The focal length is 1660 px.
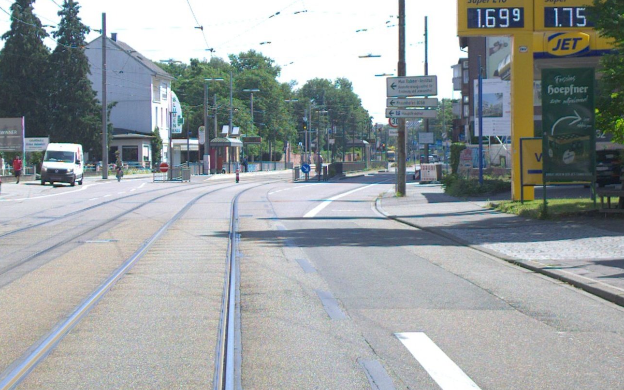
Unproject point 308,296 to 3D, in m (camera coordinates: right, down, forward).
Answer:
(-0.04, 1.12, 18.34)

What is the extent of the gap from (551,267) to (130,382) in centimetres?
1230

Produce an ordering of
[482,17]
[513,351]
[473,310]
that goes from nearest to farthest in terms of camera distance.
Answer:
[513,351]
[473,310]
[482,17]

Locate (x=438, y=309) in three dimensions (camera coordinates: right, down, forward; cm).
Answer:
(128, 115, 1680)

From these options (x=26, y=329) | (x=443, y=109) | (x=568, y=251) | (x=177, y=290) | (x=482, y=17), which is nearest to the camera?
(x=26, y=329)

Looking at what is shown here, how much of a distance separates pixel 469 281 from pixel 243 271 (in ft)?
12.9

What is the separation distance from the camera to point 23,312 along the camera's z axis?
658 inches

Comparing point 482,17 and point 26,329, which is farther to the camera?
point 482,17

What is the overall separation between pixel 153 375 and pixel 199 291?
754 centimetres

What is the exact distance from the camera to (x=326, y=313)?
54.1ft

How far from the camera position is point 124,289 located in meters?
19.8

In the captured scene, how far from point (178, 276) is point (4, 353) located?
8324 millimetres

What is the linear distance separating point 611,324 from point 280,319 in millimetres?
3116

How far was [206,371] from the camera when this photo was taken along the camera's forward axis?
11978mm

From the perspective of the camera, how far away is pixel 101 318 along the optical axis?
637 inches

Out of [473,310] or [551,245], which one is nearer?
[473,310]

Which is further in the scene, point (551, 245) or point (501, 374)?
point (551, 245)

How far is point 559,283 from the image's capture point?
20.4m

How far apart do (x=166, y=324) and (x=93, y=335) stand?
98 cm

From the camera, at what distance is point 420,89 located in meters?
61.3

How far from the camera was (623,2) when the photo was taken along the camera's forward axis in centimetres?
3803

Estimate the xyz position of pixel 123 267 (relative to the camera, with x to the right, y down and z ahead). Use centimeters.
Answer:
(-269, 103, 2354)

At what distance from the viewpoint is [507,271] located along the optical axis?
2246 centimetres
